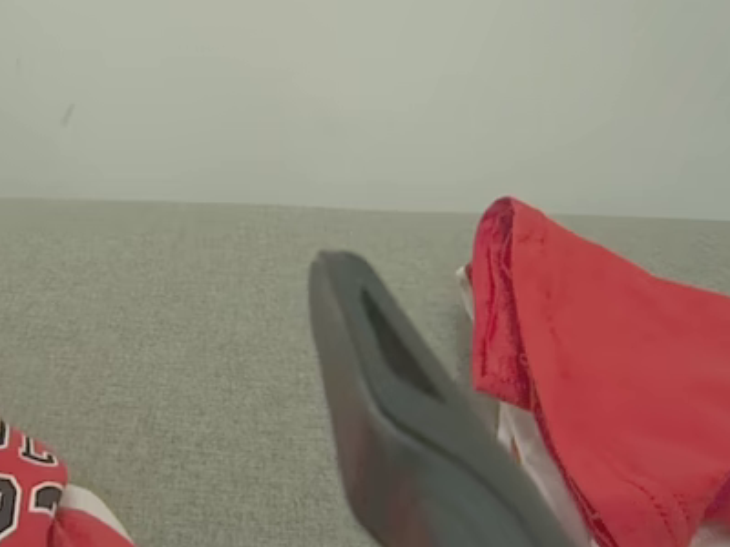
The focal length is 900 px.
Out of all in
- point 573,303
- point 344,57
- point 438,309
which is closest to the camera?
point 573,303

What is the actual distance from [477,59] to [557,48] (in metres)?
0.05

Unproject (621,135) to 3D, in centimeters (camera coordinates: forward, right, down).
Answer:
(64.6, 16.7, -9.4)

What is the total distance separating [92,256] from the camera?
38.8cm

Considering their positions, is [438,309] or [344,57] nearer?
[438,309]

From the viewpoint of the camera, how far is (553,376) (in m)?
0.29

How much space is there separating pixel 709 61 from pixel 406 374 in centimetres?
59.7

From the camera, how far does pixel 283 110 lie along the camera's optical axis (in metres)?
0.61

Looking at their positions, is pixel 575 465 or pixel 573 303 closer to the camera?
pixel 575 465

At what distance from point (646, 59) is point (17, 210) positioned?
0.42 m

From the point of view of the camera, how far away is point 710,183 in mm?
669

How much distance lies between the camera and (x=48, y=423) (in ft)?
0.92

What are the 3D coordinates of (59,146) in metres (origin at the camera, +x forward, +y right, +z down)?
(0.599, -0.214, -0.091)

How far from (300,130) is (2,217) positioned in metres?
0.25

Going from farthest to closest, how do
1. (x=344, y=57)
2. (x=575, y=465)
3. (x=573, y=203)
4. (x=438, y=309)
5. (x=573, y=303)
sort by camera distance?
1. (x=573, y=203)
2. (x=344, y=57)
3. (x=438, y=309)
4. (x=573, y=303)
5. (x=575, y=465)

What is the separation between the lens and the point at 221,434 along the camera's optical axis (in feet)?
0.95

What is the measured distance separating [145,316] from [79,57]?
0.989 ft

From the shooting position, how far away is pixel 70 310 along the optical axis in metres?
0.34

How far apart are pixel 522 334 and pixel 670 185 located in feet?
1.33

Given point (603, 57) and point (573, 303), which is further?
point (603, 57)

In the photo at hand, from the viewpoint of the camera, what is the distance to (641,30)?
0.62 meters

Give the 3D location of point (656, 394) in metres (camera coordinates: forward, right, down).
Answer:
(0.285, 0.083, 0.035)

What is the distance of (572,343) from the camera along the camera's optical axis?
0.31 m
